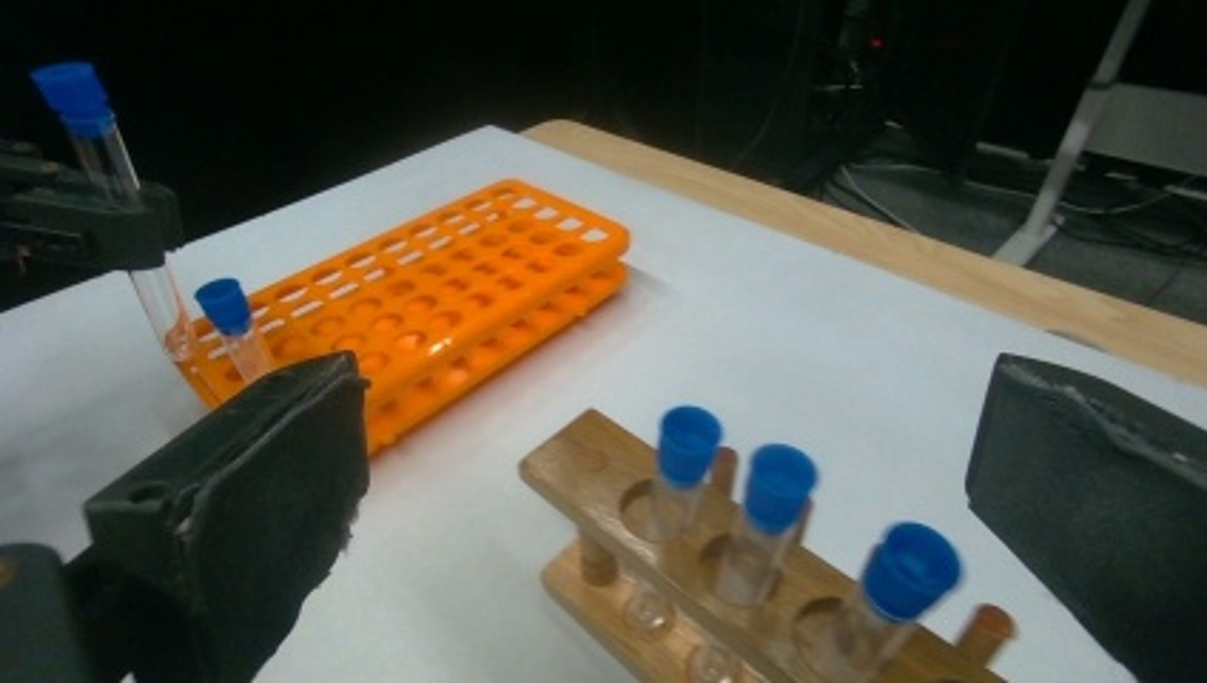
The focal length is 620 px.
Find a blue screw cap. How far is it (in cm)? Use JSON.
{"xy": [781, 479], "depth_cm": 14.6}
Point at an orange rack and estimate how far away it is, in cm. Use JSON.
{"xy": [436, 300], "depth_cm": 34.2}
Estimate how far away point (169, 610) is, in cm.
5.6
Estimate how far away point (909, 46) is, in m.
1.845
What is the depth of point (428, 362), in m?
0.306
